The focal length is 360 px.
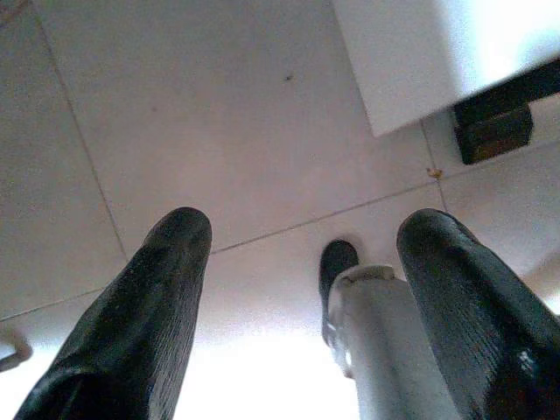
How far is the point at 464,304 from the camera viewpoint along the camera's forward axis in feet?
0.23

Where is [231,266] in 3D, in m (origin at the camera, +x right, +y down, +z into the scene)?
(-0.087, 0.100, 0.603)

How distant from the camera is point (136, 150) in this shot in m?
0.59

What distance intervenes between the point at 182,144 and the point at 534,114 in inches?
24.18

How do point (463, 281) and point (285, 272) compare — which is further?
point (285, 272)

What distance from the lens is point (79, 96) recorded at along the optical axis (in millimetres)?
583

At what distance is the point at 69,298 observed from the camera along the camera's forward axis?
1.964ft

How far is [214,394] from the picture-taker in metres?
0.61

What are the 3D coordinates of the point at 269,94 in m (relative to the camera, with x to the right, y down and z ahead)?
(-0.022, -0.189, 0.590)

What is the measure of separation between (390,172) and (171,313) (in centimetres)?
59.0

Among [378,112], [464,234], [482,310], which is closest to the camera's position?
[482,310]

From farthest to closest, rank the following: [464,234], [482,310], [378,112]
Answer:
1. [378,112]
2. [464,234]
3. [482,310]

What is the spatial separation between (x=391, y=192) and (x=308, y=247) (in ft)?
0.57

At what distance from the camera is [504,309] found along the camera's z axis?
2.42 inches

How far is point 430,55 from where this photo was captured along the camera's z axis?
372mm

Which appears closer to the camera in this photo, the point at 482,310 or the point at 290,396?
the point at 482,310

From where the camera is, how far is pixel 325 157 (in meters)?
0.60

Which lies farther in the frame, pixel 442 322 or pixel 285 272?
pixel 285 272

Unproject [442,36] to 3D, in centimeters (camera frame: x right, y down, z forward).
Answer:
(15.5, -16.6, 34.1)

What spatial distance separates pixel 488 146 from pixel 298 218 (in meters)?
0.34

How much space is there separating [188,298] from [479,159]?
644 millimetres

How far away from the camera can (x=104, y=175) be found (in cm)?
59.1

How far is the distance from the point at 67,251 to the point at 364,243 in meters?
0.51
